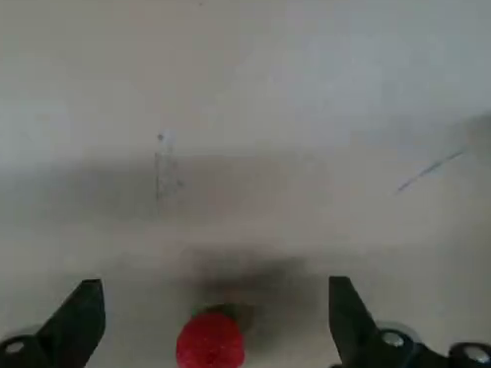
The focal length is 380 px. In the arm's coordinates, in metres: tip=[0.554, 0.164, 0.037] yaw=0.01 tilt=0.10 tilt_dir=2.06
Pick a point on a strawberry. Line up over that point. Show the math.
Strawberry: pixel (210, 342)
Spot straight below the gripper: (226, 258)
Offset right in the picture: about -0.005 m
Offset up in the picture: about -0.031 m
Picture right, in the arm's axes = (cos(yaw), sin(yaw)) = (cos(0.01), sin(0.01)) = (1.000, 0.010)
Picture up, in the arm's axes = (-sin(yaw), cos(yaw)) = (-0.010, 1.000)
Move = offset right * picture right + offset up * picture up = -0.005 * (1.000, 0.010) + (-0.031) * (-0.010, 1.000) = (-0.005, -0.031) m
New position = tip + move = (0.554, 0.164) + (-0.005, -0.031) = (0.549, 0.133) m
Length of the move = sqrt((-0.005)^2 + (-0.031)^2) = 0.031 m
Already lined up (within 0.02 m)? 0.031 >= 0.02, so no
